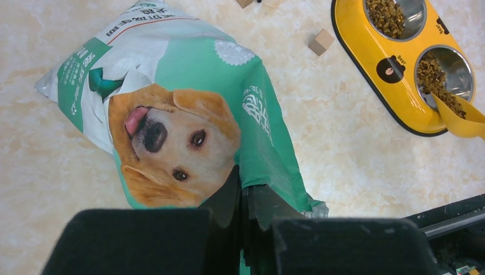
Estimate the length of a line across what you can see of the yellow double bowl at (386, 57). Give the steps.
True span ≈ 18.8 cm
Opposite edges: (376, 92), (453, 38)
Apparent span = √((453 − 376)² + (92 − 38)²) = 94 px
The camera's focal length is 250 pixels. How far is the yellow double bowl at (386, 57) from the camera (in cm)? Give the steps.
Depth = focal length × true span ÷ apparent span = 250 × 18.8 ÷ 94 = 50.0 cm
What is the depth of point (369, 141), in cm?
48.4
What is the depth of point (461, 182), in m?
0.52
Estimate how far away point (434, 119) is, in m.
0.48
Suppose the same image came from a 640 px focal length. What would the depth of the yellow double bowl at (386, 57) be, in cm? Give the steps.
Depth = focal length × true span ÷ apparent span = 640 × 18.8 ÷ 94 = 128.0 cm
